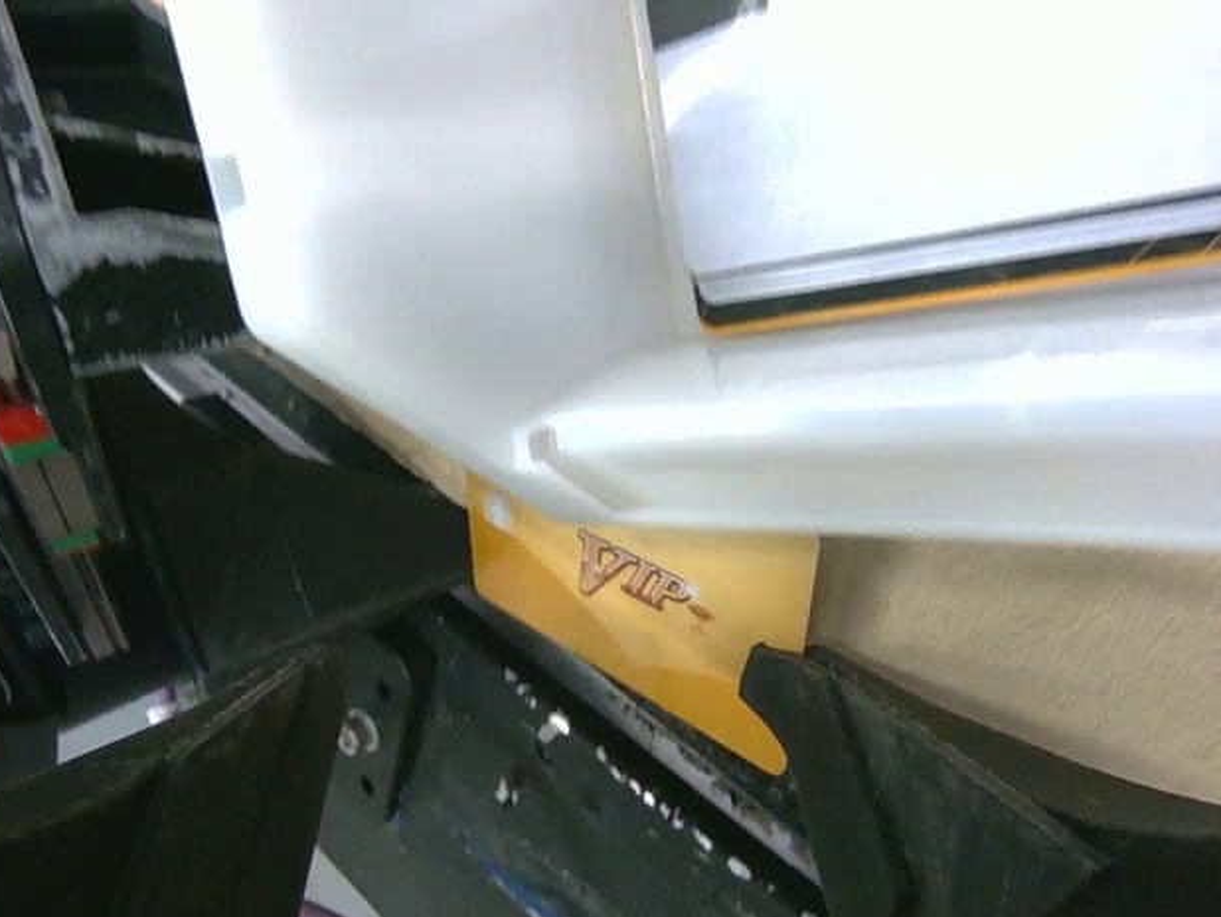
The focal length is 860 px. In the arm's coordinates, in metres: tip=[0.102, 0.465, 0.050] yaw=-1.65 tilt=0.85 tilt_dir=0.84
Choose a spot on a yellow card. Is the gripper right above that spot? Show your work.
Yellow card: pixel (658, 601)
Going straight down, the gripper lands at: (668, 634)
Offset right in the image ≈ -0.003 m
Offset up in the image ≈ 0.007 m
Image right, in the arm's axes = (cos(yaw), sin(yaw)) = (cos(-1.65), sin(-1.65)) = (-0.079, -0.997)
Image up, in the arm's axes = (-sin(yaw), cos(yaw)) = (0.997, -0.079)
Move = offset right × image right + offset up × image up = -0.003 × (-0.079, -0.997) + 0.007 × (0.997, -0.079) = (0.007, 0.002) m
New position = tip + move = (0.102, 0.465) + (0.007, 0.002) = (0.109, 0.467) m
Length of the move = √(0.007² + 0.002²) = 0.007 m
Lined up (within 0.02 m)? 0.007 < 0.02, so yes
